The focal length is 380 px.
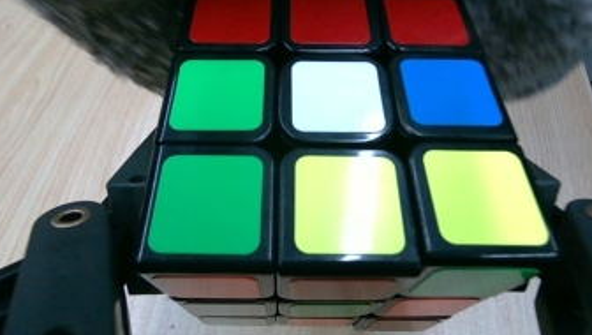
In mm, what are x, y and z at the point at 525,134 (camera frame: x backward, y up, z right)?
(-201, 17, 120)

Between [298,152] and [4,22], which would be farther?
[4,22]

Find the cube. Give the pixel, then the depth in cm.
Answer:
(339, 143), 6.7 cm

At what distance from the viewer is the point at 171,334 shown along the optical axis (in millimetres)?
168

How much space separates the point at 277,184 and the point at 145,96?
21.0 cm

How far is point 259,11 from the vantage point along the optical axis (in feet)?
0.262

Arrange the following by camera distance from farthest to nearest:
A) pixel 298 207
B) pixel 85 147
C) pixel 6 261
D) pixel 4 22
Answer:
pixel 4 22, pixel 85 147, pixel 6 261, pixel 298 207

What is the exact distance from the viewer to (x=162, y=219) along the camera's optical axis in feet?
0.199

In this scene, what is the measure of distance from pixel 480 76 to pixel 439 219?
1.26 inches

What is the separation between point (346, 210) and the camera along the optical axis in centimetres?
6.2

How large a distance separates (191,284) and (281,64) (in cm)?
4.5

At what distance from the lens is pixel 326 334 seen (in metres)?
0.162

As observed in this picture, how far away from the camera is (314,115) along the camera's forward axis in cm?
7.0

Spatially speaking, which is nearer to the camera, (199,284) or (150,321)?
(199,284)

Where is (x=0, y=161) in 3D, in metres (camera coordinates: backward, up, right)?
(-0.231, 0.004, -0.182)

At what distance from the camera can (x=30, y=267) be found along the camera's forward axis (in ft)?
0.194

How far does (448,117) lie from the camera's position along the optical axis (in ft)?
0.229

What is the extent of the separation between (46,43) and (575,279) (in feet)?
1.144
